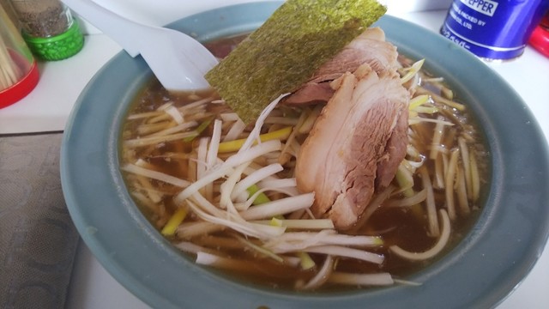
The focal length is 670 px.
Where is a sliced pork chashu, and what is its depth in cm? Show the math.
Pixel: (354, 144)
Edges: (323, 216), (385, 70)
Size in pixels = √((385 − 323)² + (216 − 70)²) = 159 px
Real size ≈ 8.3 cm
Distance = focal length × real size ÷ size in pixels = 670 × 8.3 ÷ 159 = 35.0 cm
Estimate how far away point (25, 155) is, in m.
0.37
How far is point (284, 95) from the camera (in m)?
0.38
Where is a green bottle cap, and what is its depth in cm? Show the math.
Pixel: (57, 44)
Edges: (31, 49), (83, 39)
Size in pixels = √((83 − 31)² + (49 − 39)²) = 53 px
Real size ≈ 3.7 cm
Distance = focal length × real size ÷ size in pixels = 670 × 3.7 ÷ 53 = 46.8 cm
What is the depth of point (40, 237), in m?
0.34
